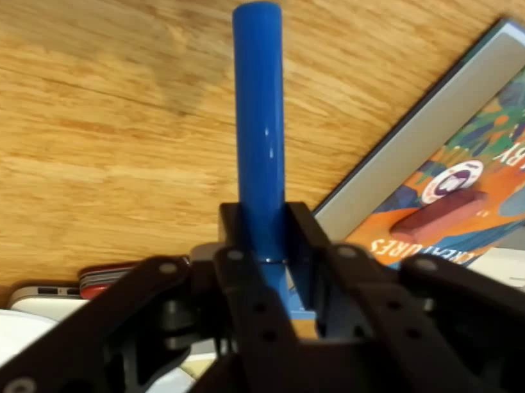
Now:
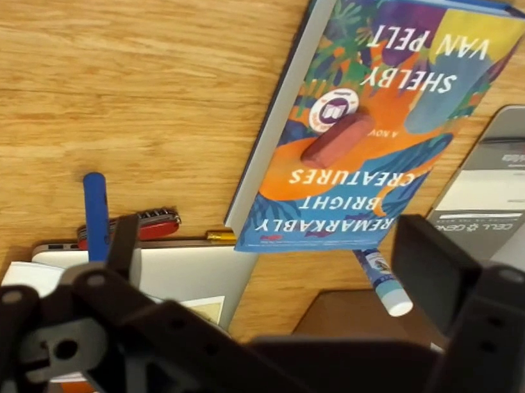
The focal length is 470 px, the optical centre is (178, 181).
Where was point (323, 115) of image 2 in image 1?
[440, 186]
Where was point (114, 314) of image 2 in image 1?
on the gripper
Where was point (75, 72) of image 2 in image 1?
[167, 77]
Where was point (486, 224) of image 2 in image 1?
hidden
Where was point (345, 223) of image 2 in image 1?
hidden
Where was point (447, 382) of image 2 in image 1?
on the gripper
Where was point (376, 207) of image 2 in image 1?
hidden
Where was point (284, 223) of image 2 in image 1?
hidden
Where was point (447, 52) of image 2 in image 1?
out of view
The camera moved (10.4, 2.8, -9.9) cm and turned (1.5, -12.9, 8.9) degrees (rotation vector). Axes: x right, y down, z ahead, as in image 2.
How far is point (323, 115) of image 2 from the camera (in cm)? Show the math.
Match in image 1: (440, 186)
Lens distortion: small
With the camera's turn undone = (440, 186) rotated by (-1.5, 12.9, -8.9) degrees = (599, 143)
Parallax in x = 599 - 323 = 276 px
Pixels from centre = 599 - 178 = 421 px
Depth = (focal length * move right - pixels from centre * move ahead) / parallax = (470 * 10.4 - 421 * (-9.9)) / 276 = (4888 - (-4167.9)) / 276 = 9055.9 / 276 = 32.8 cm
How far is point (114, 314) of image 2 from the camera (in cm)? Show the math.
Match in image 1: it moves with the camera, so can't triangulate
Estimated depth: about 10.2 cm
